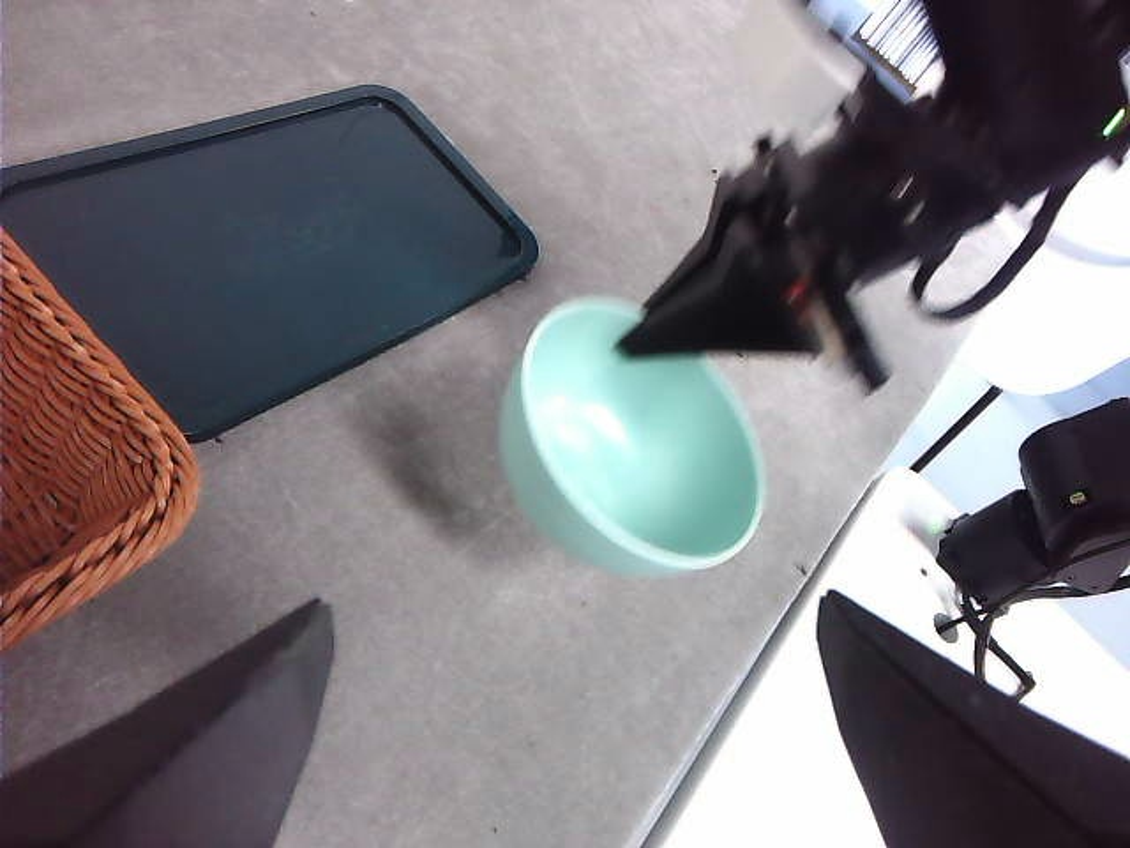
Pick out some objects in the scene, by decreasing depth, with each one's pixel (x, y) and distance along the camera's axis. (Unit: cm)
dark green tray: [239, 265]; 41.5 cm
brown wicker basket: [96, 479]; 30.0 cm

